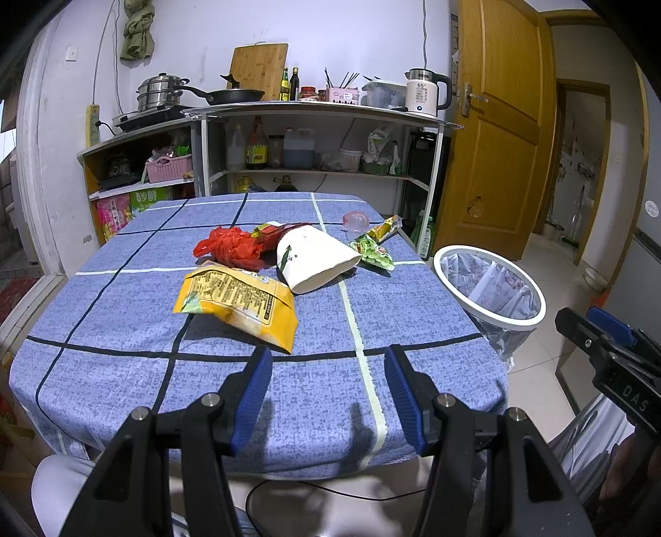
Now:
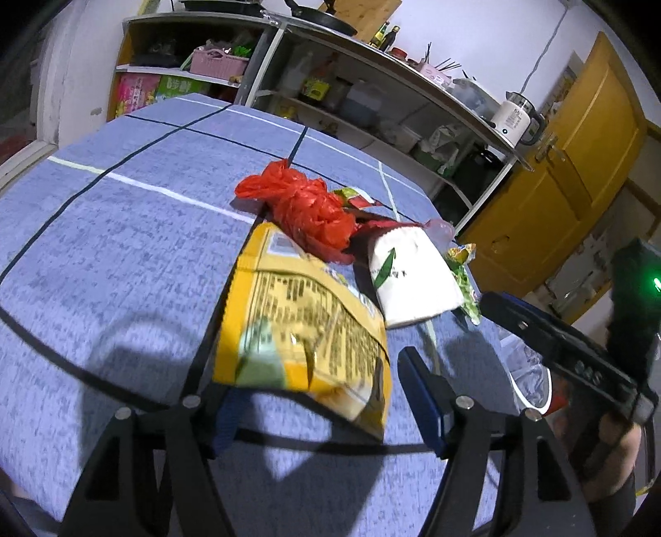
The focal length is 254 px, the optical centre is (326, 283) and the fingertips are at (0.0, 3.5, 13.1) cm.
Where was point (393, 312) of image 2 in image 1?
[293, 280]
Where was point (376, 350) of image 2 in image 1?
[267, 297]
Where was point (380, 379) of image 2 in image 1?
[268, 310]
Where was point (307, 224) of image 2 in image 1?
[229, 254]
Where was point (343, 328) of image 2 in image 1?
[235, 287]
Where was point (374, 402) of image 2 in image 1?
[263, 320]
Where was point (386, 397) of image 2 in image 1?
[284, 323]
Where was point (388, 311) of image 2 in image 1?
[290, 280]
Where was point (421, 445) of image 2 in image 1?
[330, 355]
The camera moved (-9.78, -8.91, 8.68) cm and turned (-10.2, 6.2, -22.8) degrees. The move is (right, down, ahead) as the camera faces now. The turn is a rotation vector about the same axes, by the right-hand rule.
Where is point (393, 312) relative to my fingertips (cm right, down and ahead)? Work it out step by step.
Same point in image 1: (293, 280)
Lens distortion: small
Without the rotation = (293, 280) rotated by (10.2, -6.2, 22.8) degrees = (277, 216)
Shift in x = 277 - 393 = -116 px
Pixels from centre = 277 - 326 = -49 px
Depth = (focal length · move right - pixels from centre · move ahead) / shift = (254 · (-9.78) - (-49) · 8.68) / (-116) = (-2484.12 - (-425.32)) / (-116) = -2058.8 / (-116) = 17.7 cm
Right of the camera = (x - centre x) · depth / focal length = (393 - 326) · 17.7 / 254 = 4.7 cm
Down from the camera = (y - centre y) · depth / focal length = (312 - 283) · 17.7 / 254 = 2.0 cm
From the fingertips = (right, down, depth) - fingertips = (4.7, 2.0, 17.7) - (0.0, 3.5, 13.1) = (4.7, -1.5, 4.6) cm
If I closed now, would that point be between the fingertips? no
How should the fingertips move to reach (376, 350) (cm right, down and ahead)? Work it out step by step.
Same point in image 1: (267, 297)
Lens distortion: small
Without the rotation = (267, 297) rotated by (10.2, -6.2, 22.8) degrees = (245, 222)
Shift in x = 245 - 376 = -131 px
Pixels from centre = 245 - 326 = -81 px
Depth = (focal length · move right - pixels from centre · move ahead) / shift = (254 · (-9.78) - (-81) · 8.68) / (-131) = (-2484.12 - (-703.08)) / (-131) = -1781.04 / (-131) = 13.6 cm
Right of the camera ≈ 2.8 cm
Down from the camera ≈ 3.7 cm
From the fingertips = (right, down, depth) - fingertips = (2.8, 3.7, 13.6) - (0.0, 3.5, 13.1) = (2.8, 0.2, 0.5) cm
If I closed now, would that point be between the fingertips? maybe
